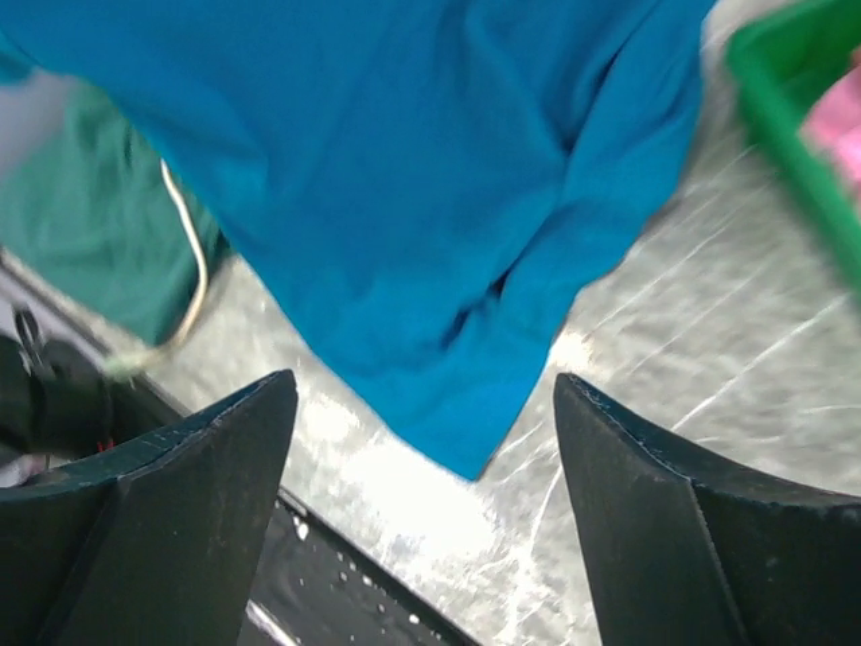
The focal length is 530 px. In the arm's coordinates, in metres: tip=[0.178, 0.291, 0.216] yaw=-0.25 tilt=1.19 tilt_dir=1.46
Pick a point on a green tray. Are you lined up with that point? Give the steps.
Green tray: at (787, 57)
Going straight down, the gripper lands at: (540, 438)
Offset right in the picture: about 0.165 m
Offset up in the picture: about 0.219 m
Picture right, in the arm's axes = (cos(yaw), sin(yaw)) = (cos(-0.25), sin(-0.25)) = (0.969, -0.247)
Picture up, in the arm's axes = (-sin(yaw), cos(yaw)) = (0.247, 0.969)
Move = offset right * picture right + offset up * picture up = 0.165 * (0.969, -0.247) + 0.219 * (0.247, 0.969) = (0.214, 0.171) m
New position = tip + move = (0.178, 0.291) + (0.214, 0.171) = (0.392, 0.462) m
Distance to move = sqrt(0.214^2 + 0.171^2) = 0.274 m
Lined up (within 0.02 m)? 0.274 >= 0.02, so no
